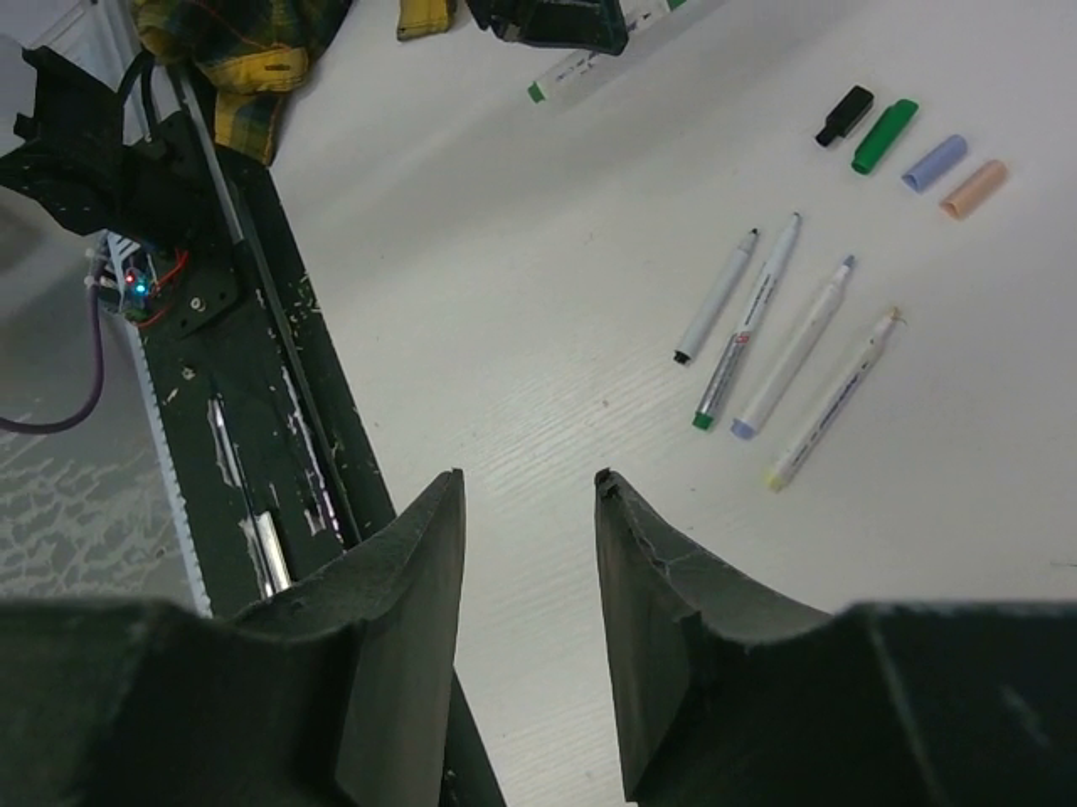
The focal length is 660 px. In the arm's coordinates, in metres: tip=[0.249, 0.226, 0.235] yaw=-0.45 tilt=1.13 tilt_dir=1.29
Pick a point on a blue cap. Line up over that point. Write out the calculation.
Blue cap: pixel (951, 150)
Going straight down, the gripper lands at: (668, 517)
Offset right in the image ≈ 0.154 m
Offset up in the image ≈ 0.183 m
Image right, in the arm's axes = (cos(yaw), sin(yaw)) = (cos(-0.45), sin(-0.45)) = (0.900, -0.435)
Image up, in the arm's axes = (-sin(yaw), cos(yaw)) = (0.435, 0.900)
Move = offset right × image right + offset up × image up = 0.154 × (0.900, -0.435) + 0.183 × (0.435, 0.900) = (0.218, 0.098) m
Target = tip + move = (0.249, 0.226) + (0.218, 0.098) = (0.467, 0.324) m
Distance to move = √(0.218² + 0.098²) = 0.239 m
Lined up already (within 0.02 m)? 0.239 ≥ 0.02, so no
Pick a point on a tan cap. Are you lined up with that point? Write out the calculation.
Tan cap: pixel (993, 175)
Going straight down, the gripper lands at: (668, 517)
Offset right in the image ≈ 0.171 m
Offset up in the image ≈ 0.166 m
Image right, in the arm's axes = (cos(yaw), sin(yaw)) = (cos(-0.45), sin(-0.45)) = (0.900, -0.435)
Image up, in the arm's axes = (-sin(yaw), cos(yaw)) = (0.435, 0.900)
Move = offset right × image right + offset up × image up = 0.171 × (0.900, -0.435) + 0.166 × (0.435, 0.900) = (0.226, 0.075) m
Target = tip + move = (0.249, 0.226) + (0.226, 0.075) = (0.475, 0.301) m
Distance to move = √(0.226² + 0.075²) = 0.238 m
Lined up (within 0.02 m)? 0.238 ≥ 0.02, so no
